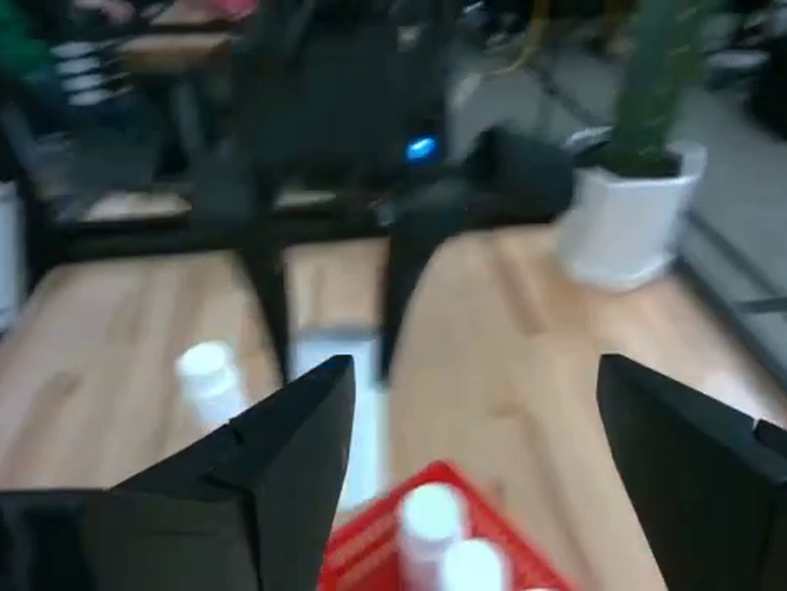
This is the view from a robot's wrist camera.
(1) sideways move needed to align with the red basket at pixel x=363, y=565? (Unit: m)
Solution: 0.057 m left.
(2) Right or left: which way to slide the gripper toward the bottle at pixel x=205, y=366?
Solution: Left.
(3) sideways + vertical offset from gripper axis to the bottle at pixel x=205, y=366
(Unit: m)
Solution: 0.189 m left, 0.141 m down.
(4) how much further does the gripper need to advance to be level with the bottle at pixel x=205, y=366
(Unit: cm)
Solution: 26.5 cm.
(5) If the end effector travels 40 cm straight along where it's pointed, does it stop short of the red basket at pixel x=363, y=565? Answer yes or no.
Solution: No.
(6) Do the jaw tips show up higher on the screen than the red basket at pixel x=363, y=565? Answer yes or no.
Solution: Yes.
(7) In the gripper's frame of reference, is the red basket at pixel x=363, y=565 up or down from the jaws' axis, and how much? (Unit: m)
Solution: 0.216 m down.
